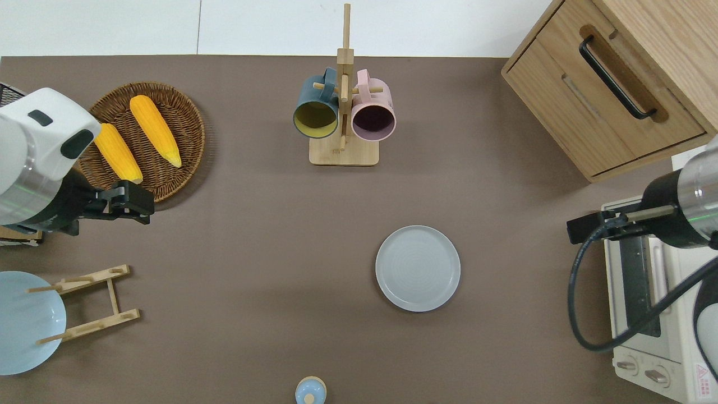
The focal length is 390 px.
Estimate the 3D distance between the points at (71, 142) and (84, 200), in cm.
8.0
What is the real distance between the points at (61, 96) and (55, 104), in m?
0.011
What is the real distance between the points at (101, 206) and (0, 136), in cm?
14.7
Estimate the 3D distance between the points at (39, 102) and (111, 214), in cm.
14.6
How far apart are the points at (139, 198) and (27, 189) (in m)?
0.131
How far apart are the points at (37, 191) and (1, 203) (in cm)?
2.7
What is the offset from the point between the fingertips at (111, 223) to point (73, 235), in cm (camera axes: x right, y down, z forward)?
-3.9, 1.5, -1.6
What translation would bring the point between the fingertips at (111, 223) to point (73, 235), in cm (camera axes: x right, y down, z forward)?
-3.9, 1.5, -1.7
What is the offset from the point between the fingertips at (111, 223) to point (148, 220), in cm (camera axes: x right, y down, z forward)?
5.0, -0.4, -0.2
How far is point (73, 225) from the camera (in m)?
0.505
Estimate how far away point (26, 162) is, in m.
0.316
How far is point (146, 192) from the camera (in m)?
0.474
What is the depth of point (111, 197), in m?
0.432
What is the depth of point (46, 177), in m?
0.337
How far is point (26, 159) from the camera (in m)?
0.316
